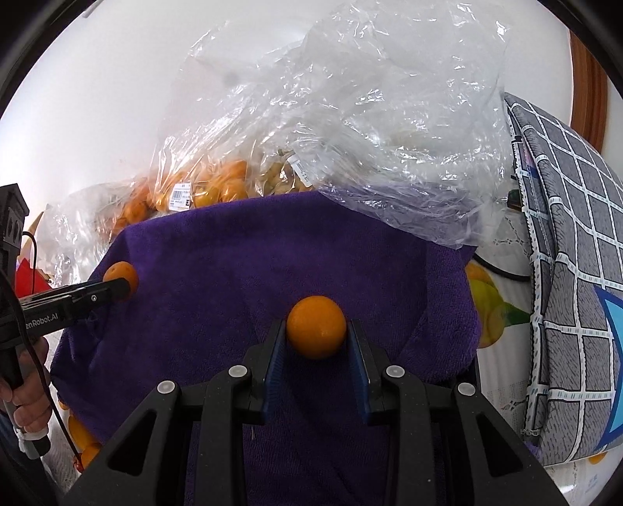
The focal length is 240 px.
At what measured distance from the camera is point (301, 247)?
0.179m

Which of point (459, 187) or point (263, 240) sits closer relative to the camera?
point (459, 187)

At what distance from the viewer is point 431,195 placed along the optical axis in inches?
5.38

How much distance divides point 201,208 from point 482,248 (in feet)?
0.792

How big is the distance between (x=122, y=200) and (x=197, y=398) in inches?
14.59

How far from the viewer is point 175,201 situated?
0.877 feet

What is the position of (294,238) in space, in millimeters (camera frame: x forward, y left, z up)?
(183, 16, 21)

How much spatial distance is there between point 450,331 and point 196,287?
181mm

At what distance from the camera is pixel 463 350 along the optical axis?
3.27 inches

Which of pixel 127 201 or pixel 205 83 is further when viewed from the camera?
pixel 127 201

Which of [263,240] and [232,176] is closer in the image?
[263,240]

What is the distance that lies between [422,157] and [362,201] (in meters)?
0.060

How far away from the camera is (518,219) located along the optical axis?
0.520 feet

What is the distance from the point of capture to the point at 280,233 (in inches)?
7.33

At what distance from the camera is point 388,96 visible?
14.6cm

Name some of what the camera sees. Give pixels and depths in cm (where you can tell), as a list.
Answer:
- smaller smooth orange fruit (316,331): 10.8 cm
- grey checked cushion (565,273)

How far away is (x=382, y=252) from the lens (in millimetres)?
151

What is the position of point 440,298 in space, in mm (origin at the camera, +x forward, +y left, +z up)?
(106, -61, -17)
